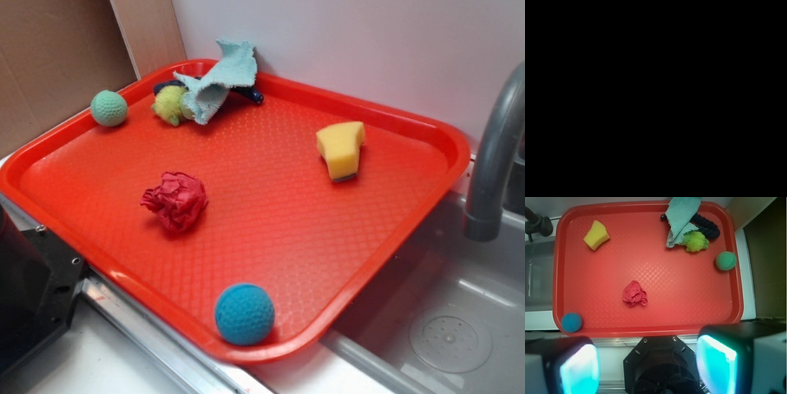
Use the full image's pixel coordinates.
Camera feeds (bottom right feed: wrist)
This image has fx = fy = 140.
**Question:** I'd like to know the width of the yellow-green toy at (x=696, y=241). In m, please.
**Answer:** It measures about 0.042 m.

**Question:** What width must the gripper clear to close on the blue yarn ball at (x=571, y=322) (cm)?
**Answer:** Best guess: 4.0 cm.

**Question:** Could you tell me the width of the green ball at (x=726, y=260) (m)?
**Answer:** 0.043 m, roughly.

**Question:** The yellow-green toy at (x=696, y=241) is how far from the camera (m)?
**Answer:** The camera is 0.276 m from the yellow-green toy at (x=696, y=241).

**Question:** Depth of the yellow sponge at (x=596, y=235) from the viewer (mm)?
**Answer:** Close to 275 mm.

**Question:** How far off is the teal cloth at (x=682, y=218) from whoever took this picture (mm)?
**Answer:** That's 271 mm.

